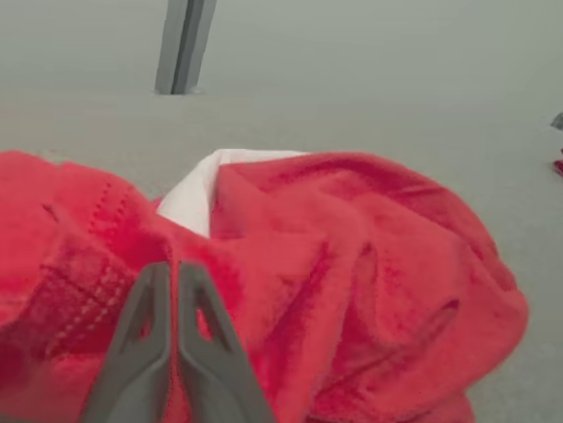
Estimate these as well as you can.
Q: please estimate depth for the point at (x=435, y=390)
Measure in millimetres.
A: 175
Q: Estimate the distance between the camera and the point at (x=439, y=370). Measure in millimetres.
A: 179
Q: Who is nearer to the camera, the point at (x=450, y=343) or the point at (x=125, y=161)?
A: point at (x=450, y=343)
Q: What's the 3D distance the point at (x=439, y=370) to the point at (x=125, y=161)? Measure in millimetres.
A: 202
